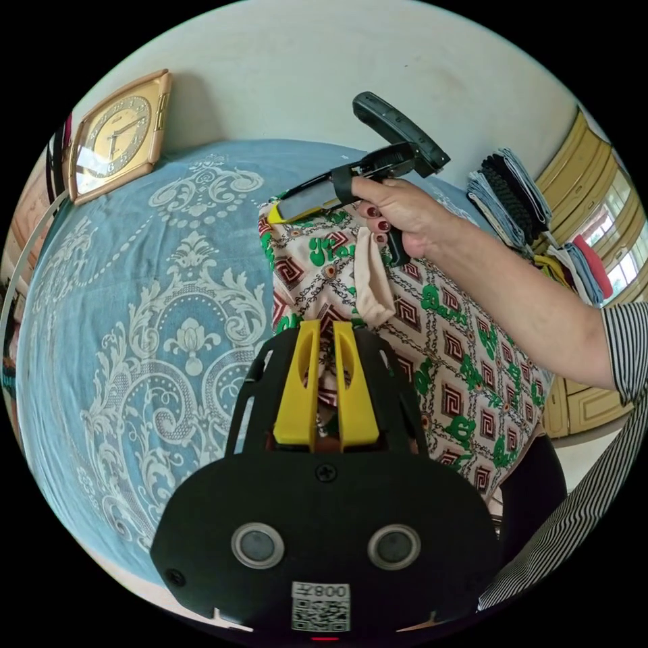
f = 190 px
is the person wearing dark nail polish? yes, dark red polish
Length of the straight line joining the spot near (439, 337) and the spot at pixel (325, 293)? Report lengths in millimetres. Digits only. 153
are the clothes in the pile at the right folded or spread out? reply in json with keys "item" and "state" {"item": "clothes in the pile at the right", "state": "folded"}
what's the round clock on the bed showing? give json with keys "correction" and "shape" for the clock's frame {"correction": "the clock's frame isn't round, though its dial is", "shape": "squarish with cut corners"}
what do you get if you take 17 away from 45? 45 minus 17 is 28.
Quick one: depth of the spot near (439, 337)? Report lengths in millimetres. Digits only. 214
